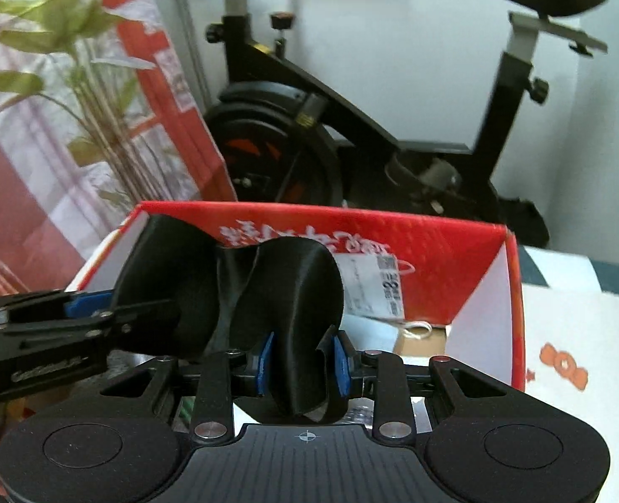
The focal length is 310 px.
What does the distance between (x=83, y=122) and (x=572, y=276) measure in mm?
719

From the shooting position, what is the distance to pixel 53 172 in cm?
35.9

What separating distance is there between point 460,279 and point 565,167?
2.852 ft

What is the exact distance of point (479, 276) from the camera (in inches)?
7.49

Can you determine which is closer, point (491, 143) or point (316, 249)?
point (316, 249)

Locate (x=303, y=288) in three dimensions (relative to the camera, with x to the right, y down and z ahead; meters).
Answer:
(-0.002, 0.016, 0.136)

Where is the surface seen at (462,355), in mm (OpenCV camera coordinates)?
(103, 69, 184)

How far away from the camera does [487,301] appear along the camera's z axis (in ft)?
0.56

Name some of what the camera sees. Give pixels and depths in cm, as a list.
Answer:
- red box (444, 240): 18.2 cm

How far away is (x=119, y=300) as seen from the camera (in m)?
0.16

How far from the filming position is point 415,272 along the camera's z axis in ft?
0.69

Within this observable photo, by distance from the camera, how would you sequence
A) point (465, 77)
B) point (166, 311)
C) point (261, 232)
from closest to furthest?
point (166, 311) < point (261, 232) < point (465, 77)

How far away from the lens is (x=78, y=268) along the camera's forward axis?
16.98 inches

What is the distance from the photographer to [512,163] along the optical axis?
804 millimetres

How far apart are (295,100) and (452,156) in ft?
1.19

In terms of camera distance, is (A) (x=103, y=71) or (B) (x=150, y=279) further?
(A) (x=103, y=71)

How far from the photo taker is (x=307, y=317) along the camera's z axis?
0.13m

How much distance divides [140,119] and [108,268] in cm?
39.3
